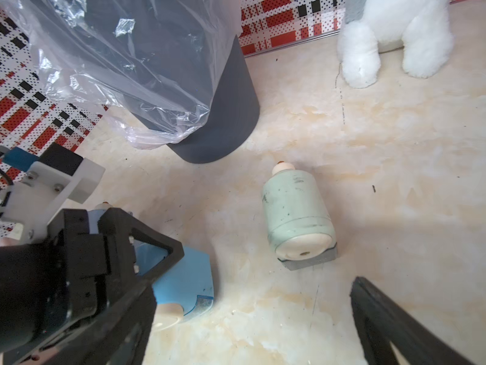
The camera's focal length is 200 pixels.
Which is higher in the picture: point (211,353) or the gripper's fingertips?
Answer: The gripper's fingertips
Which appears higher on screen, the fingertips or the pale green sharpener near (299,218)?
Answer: The pale green sharpener near (299,218)
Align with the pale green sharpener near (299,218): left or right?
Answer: right
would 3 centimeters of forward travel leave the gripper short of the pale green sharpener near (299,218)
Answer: Yes
